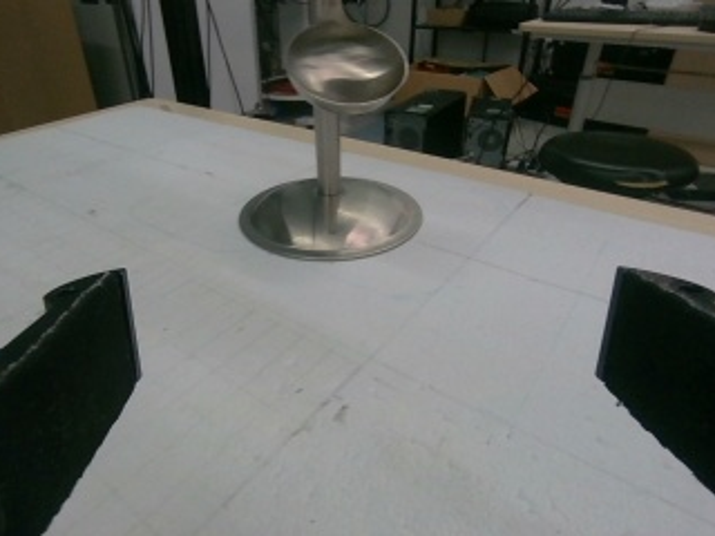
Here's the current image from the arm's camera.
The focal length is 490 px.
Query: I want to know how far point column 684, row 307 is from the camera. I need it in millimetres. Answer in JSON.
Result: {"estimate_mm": 78}
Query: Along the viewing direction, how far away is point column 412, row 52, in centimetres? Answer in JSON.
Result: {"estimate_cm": 330.1}
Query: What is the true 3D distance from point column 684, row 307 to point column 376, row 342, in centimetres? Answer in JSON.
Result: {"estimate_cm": 19.5}
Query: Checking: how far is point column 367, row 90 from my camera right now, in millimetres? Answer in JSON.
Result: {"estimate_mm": 316}
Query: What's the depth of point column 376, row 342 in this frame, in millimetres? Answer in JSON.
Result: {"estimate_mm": 265}
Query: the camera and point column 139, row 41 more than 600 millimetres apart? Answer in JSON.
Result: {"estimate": true}
